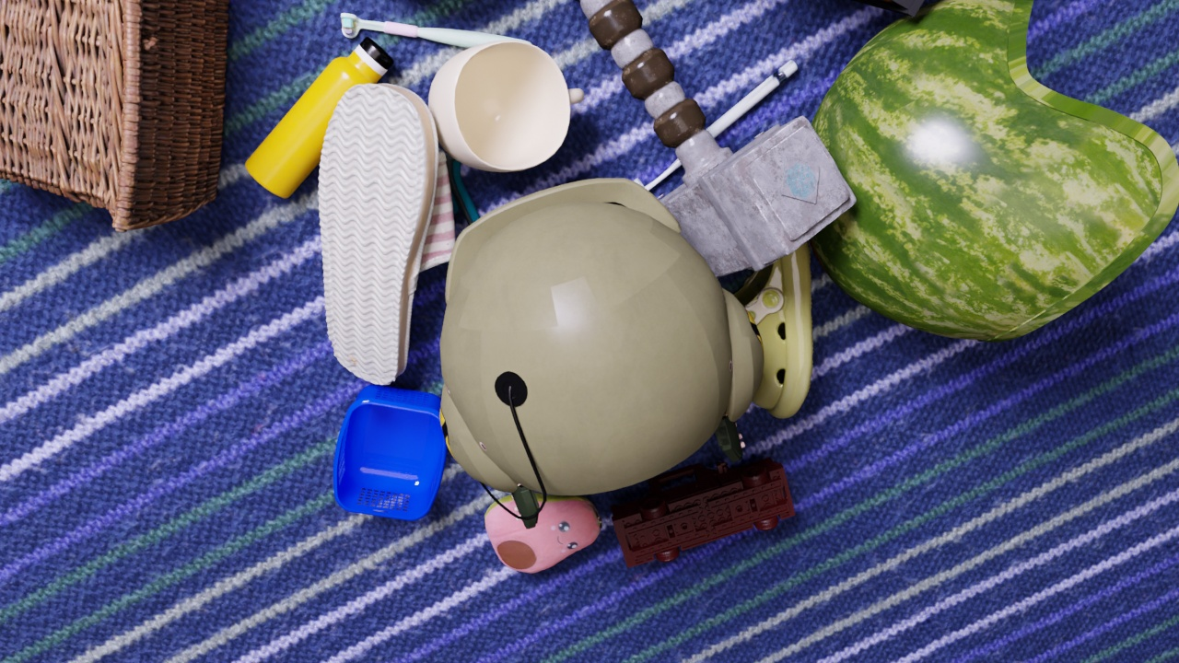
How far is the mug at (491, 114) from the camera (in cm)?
67.2
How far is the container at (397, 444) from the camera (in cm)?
77.7
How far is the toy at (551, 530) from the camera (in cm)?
82.4
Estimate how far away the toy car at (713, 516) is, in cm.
82.8
